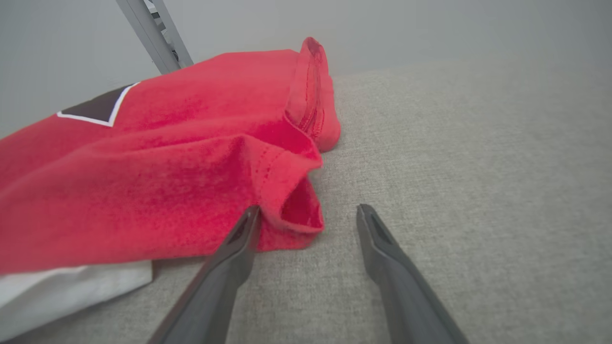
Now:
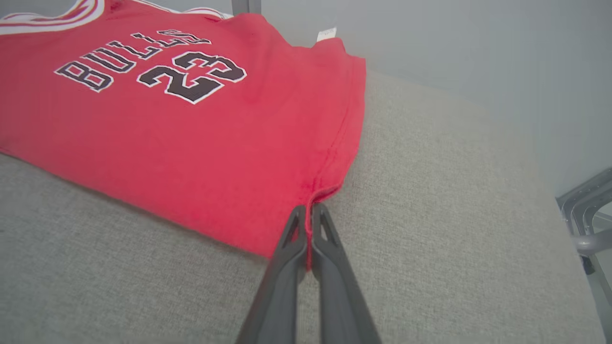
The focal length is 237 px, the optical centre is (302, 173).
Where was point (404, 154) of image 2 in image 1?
[505, 223]
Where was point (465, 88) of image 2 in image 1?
[463, 55]
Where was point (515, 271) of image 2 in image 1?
out of view
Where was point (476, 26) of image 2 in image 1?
out of view
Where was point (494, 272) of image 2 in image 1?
out of view
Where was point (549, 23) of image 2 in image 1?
out of view
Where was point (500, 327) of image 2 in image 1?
out of view
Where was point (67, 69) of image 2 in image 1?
out of view
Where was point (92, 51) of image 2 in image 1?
out of view
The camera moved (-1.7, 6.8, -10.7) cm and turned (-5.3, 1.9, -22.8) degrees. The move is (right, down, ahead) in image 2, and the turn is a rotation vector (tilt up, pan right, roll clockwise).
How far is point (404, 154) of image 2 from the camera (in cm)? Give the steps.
Match in image 1: (505, 223)
Lens distortion: too large to triangulate
Estimated depth ≈ 22.6 cm
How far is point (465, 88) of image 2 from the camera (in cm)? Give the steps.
Match in image 1: (463, 55)
Lens distortion: too large to triangulate
Estimated depth ≈ 52.8 cm
